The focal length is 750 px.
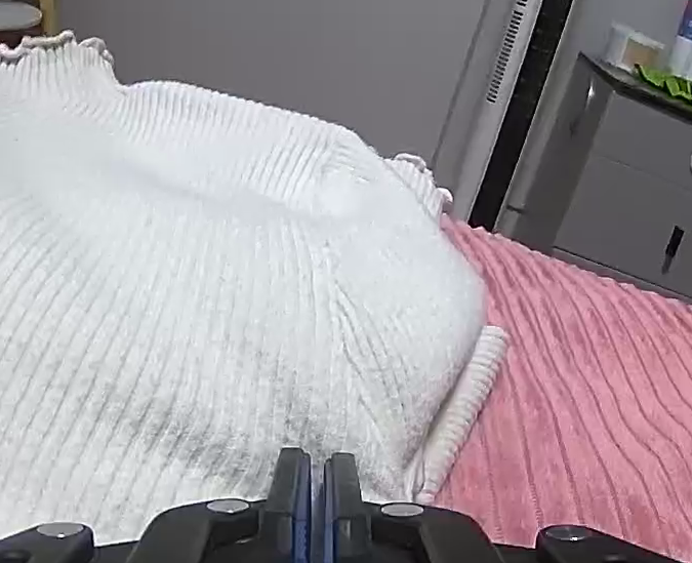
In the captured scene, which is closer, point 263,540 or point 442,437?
point 263,540

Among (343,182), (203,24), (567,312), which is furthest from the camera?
(203,24)

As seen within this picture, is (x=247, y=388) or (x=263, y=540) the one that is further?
(x=247, y=388)

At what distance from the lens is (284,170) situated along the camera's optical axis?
248 mm

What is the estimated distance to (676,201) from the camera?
47.39 inches

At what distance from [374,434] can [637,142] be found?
1150 mm

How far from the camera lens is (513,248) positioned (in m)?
0.36

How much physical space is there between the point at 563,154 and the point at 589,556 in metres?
1.35

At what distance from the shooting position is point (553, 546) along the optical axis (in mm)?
88

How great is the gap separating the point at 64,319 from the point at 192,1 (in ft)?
5.44

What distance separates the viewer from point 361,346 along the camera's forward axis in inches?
6.60

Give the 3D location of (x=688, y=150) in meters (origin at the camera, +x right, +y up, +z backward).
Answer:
(0.569, 0.218, -1.165)

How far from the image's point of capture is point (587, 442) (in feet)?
0.74

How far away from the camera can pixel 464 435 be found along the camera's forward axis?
0.639 ft

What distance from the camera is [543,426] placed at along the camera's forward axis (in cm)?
22.6

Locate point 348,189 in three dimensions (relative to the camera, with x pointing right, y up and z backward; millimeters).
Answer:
(1, 29, -239)

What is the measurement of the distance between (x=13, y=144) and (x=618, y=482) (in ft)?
0.68
